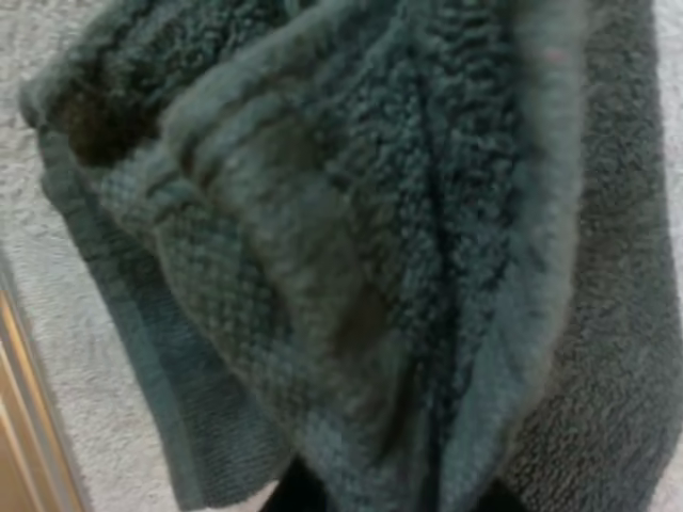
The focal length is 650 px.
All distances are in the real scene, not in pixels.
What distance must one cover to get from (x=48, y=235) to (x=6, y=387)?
5.9cm

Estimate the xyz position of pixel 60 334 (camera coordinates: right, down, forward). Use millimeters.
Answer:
(-106, 24, 235)

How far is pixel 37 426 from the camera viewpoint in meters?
0.242

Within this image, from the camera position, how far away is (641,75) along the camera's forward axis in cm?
15.9

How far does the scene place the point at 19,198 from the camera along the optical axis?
217 millimetres

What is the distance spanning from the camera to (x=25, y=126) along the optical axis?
0.207 metres

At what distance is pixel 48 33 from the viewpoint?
7.67 inches

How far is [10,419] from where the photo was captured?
23.7 cm

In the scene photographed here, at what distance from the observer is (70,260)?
0.735ft

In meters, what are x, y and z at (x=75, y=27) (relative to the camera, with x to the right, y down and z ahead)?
(-0.082, -0.071, 0.192)

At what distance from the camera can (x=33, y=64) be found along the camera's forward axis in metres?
0.199

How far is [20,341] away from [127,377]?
0.126ft

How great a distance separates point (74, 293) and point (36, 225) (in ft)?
0.087

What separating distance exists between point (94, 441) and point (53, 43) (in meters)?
0.145

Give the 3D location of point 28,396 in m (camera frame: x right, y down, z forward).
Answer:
(-0.118, 0.047, 0.237)

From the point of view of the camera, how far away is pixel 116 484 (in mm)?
258
